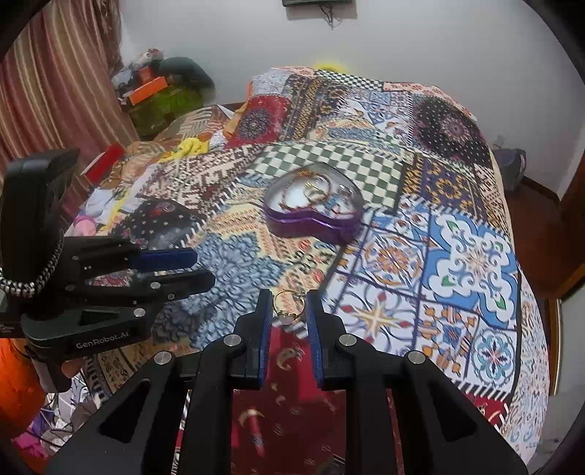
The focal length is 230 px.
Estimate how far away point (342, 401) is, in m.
0.10
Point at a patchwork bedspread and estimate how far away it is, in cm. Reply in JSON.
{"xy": [457, 262], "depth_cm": 18.2}
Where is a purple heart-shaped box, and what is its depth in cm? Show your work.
Position in the image: (314, 204)
Opposite edges: (264, 194), (363, 209)
Apparent size = √((363 − 264)² + (209 − 194)²) = 100 px
Actual size ≈ 10.1 cm
Distance = focal length × actual size / apparent size = 230 × 10.1 / 100 = 23.2 cm
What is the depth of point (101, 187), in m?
0.72
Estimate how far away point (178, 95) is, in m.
1.25
